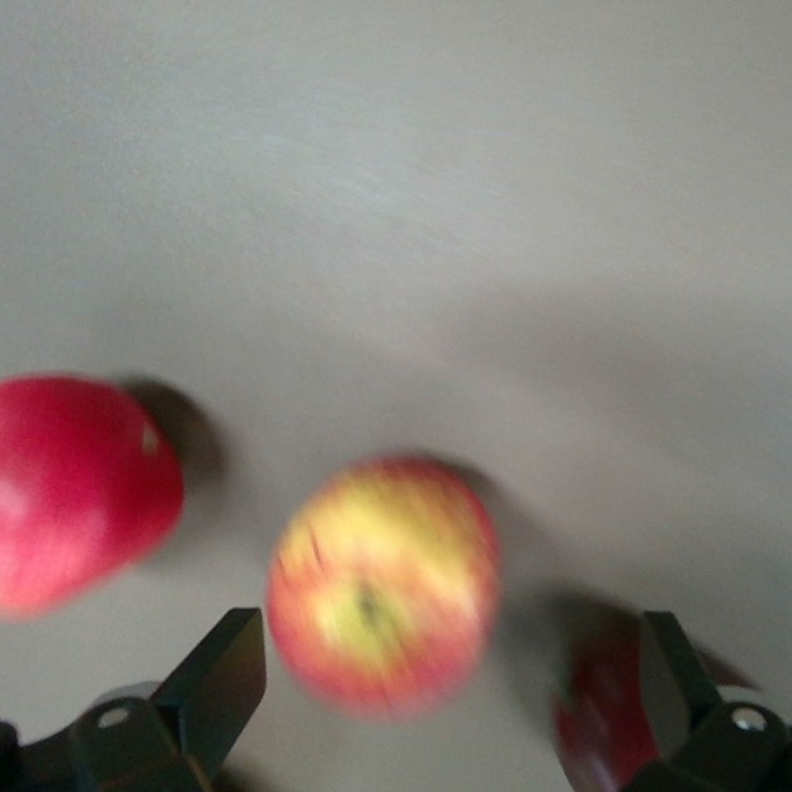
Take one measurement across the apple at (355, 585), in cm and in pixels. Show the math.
Physical size ~ 6.9 cm
Edge pixels: (268, 585), (497, 585)
Size in the image = 497 - 268 = 229 px
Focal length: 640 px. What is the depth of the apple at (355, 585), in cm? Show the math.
Depth = focal length * physical size / size in the image = 640 * 6.9 / 229 = 19.3 cm
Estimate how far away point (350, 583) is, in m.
0.180
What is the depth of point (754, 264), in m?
0.215
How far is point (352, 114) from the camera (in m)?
0.221
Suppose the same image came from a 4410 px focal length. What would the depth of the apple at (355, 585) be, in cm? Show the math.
Depth = focal length * physical size / size in the image = 4410 * 6.9 / 229 = 132.9 cm
